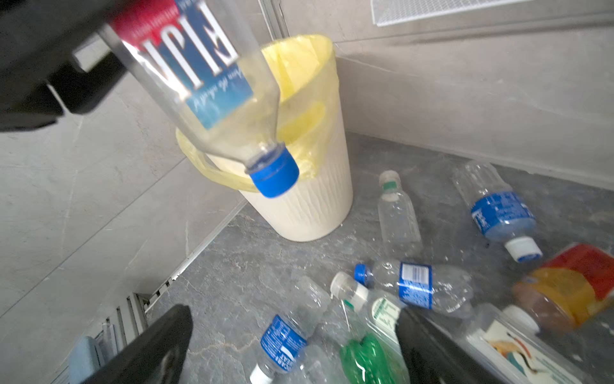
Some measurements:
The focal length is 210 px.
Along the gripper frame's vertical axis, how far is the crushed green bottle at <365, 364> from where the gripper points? Down 22.2 centimetres
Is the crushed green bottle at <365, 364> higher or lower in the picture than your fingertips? Lower
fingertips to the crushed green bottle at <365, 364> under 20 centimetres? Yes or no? No
